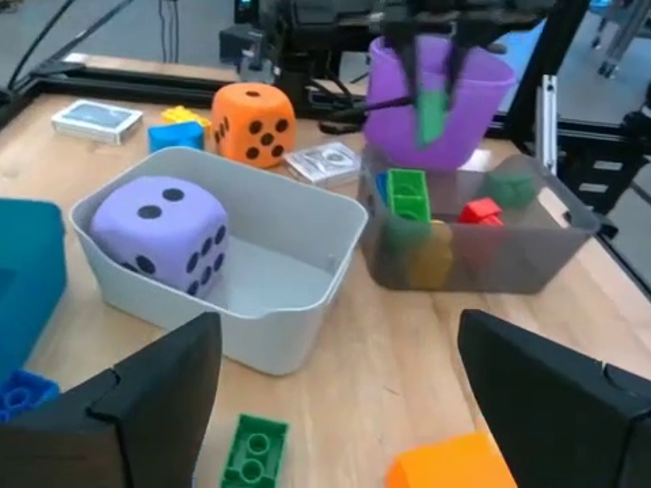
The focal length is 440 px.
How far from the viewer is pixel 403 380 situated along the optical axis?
33.2cm

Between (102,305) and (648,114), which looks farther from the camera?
(648,114)

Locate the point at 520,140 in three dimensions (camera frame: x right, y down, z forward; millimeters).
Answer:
(307, -164, 717)

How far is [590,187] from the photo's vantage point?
0.779 m

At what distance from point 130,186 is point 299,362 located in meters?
0.185

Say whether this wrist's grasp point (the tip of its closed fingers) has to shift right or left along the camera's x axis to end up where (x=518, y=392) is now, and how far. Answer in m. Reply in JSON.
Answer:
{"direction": "right", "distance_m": 0.033}

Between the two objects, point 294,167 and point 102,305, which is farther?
point 294,167

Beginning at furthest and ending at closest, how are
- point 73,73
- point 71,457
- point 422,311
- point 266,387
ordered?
point 73,73
point 422,311
point 266,387
point 71,457

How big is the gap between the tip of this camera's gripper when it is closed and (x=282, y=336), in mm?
183

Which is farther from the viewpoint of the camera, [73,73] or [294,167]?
[73,73]

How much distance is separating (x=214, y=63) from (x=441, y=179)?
3000 mm

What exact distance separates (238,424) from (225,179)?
21.8 cm

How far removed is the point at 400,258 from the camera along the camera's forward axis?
1.240 ft

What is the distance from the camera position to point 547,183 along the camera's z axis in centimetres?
46.2

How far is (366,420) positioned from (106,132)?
450 millimetres

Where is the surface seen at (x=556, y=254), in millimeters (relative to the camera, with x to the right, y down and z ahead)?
(201, 9, 395)

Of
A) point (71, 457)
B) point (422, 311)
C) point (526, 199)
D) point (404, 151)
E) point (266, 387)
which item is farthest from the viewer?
point (404, 151)

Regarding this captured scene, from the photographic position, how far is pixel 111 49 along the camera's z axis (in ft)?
10.241

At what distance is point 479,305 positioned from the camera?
16.12 inches

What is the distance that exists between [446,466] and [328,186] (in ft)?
1.109

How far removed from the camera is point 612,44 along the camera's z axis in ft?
13.978

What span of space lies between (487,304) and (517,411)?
348 millimetres

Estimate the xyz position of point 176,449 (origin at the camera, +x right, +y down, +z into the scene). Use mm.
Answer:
(-27, 37, 76)

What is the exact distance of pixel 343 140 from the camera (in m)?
0.623

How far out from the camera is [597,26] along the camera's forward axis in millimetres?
4946

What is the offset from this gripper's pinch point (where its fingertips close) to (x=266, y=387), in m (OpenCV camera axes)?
(-0.045, 0.081, 0.197)

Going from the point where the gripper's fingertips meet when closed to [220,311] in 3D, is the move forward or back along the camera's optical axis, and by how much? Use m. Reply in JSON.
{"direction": "forward", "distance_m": 0.174}
